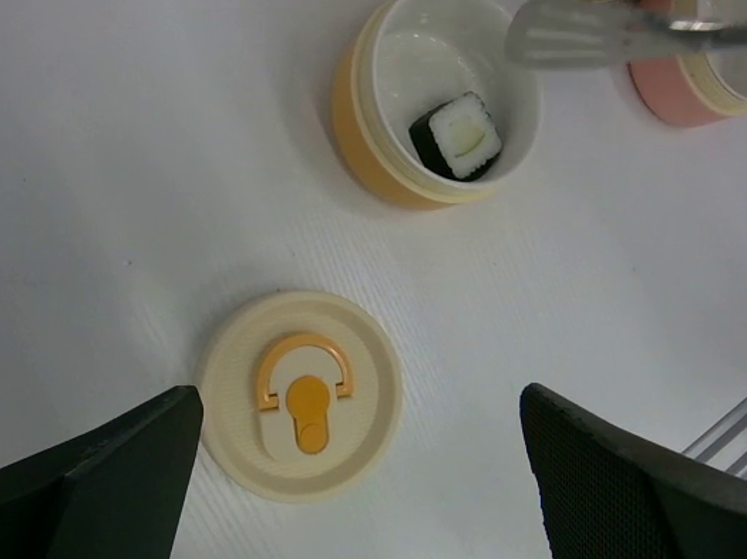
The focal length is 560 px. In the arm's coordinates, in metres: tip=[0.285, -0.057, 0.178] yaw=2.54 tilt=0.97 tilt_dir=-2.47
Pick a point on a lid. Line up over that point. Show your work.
Lid: at (302, 373)
Where the gripper would land: (245, 375)
Error right in the picture ≈ 0.030 m
Error up in the picture ≈ 0.002 m
Picture right, in the arm's axes = (cos(yaw), sin(yaw)) = (cos(2.54), sin(2.54)) = (-0.824, 0.566)
Picture up, in the arm's axes = (-sin(yaw), cos(yaw)) = (-0.566, -0.824)
Move = error right × picture right + error up × picture up = 0.030 × (-0.824, 0.566) + 0.002 × (-0.566, -0.824) = (-0.026, 0.015) m
Goal = tip + move = (0.285, -0.057) + (-0.026, 0.015) = (0.259, -0.042) m
Length of the move = √((-0.026)² + 0.015²) = 0.030 m
Lined up before moving (within 0.02 m)? 0.030 ≥ 0.02, so no
